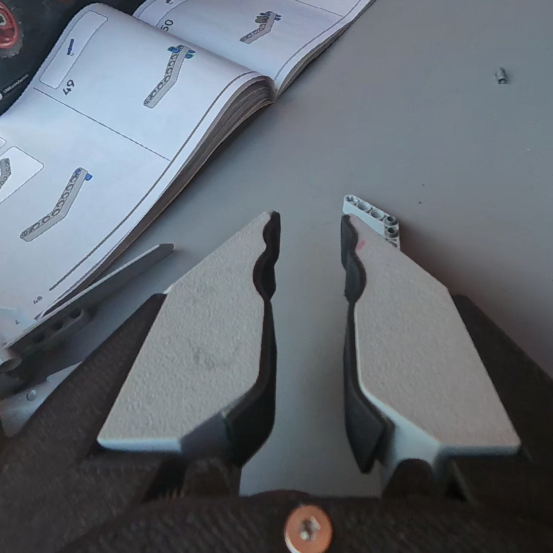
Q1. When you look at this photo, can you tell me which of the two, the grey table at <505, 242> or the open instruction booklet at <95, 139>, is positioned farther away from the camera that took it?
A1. The open instruction booklet.

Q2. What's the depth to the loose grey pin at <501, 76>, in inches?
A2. About 9.2 in.

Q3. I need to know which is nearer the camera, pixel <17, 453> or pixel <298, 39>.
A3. Pixel <17, 453>.

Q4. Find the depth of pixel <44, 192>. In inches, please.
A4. About 8.5 in.

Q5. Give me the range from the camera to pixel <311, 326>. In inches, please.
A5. About 7.0 in.

